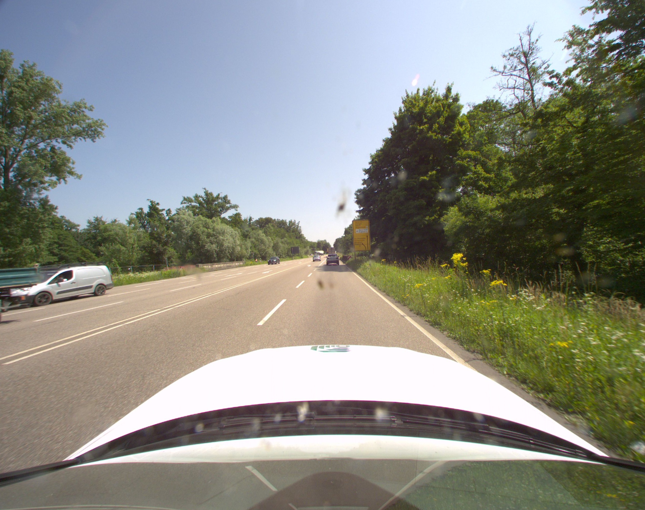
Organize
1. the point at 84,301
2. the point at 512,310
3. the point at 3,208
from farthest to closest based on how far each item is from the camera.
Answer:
the point at 3,208, the point at 84,301, the point at 512,310

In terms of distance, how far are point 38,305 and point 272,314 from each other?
832 centimetres

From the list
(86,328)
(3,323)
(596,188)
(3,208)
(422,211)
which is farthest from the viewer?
(3,208)

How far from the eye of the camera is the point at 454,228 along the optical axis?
17.6 meters

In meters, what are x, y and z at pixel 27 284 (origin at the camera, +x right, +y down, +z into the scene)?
(-9.41, 0.97, 7.60)

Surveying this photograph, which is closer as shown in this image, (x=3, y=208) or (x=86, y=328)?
(x=86, y=328)

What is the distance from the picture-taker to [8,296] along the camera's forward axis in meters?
7.14

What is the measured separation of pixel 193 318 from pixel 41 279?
641cm

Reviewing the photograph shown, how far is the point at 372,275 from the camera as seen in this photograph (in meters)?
15.1

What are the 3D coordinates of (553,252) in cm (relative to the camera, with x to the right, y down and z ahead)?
(1302, -8, 1391)

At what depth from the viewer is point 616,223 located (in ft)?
24.9

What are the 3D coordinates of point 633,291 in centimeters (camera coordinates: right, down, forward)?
(1063, 128, 836)

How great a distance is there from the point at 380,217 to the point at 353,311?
938 inches

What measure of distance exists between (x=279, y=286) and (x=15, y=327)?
8224 millimetres

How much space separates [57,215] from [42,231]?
377 cm

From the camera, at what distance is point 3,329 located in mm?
6652

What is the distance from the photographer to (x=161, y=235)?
37128 millimetres

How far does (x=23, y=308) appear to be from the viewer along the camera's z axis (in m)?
7.48

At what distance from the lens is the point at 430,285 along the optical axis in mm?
8203

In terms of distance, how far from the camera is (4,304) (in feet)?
23.2

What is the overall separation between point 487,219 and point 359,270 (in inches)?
363

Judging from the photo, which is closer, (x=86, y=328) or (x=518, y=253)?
(x=86, y=328)

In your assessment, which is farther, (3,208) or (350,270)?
(3,208)
